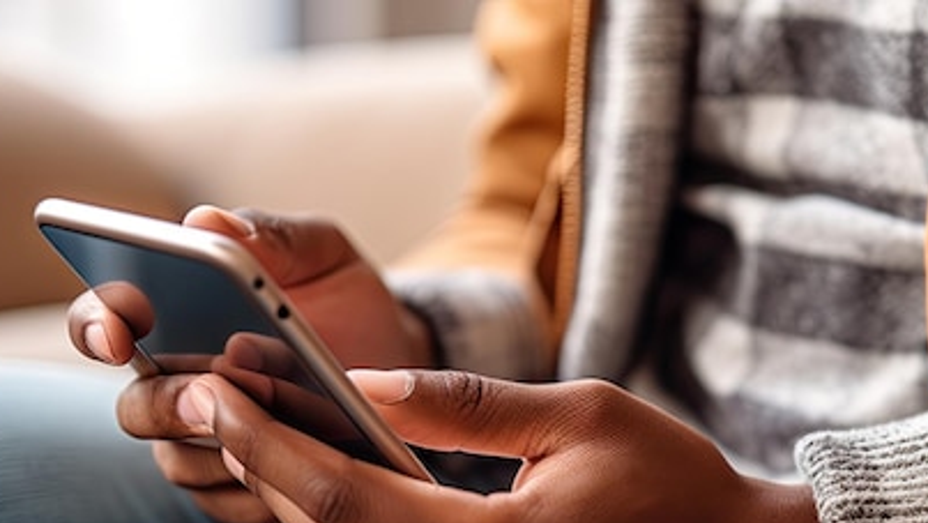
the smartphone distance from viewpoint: 0.838m
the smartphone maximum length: 0.147m
